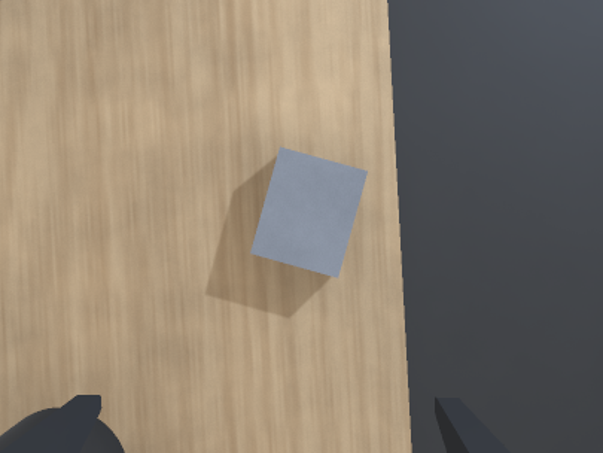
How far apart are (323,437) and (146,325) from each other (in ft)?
0.41

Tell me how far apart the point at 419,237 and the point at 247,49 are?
15.1 centimetres

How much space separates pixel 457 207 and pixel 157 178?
0.18 meters

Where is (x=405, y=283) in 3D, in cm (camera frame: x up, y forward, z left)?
(-3.4, 35.0, -6.2)

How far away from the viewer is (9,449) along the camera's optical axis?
10.9 cm

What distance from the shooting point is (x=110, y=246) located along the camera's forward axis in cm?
35.0

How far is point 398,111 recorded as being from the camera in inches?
13.66

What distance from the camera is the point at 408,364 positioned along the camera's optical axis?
35.1cm

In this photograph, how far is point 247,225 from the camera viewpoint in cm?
34.8

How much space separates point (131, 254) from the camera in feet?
1.15

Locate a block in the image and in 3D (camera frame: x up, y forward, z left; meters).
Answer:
(308, 212), at (0.008, 0.321, -0.004)

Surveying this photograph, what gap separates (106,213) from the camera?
0.35 m

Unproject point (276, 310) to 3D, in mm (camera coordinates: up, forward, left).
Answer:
(-50, 349, 15)

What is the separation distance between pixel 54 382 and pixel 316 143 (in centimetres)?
21.2

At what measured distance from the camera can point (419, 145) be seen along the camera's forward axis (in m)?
0.35
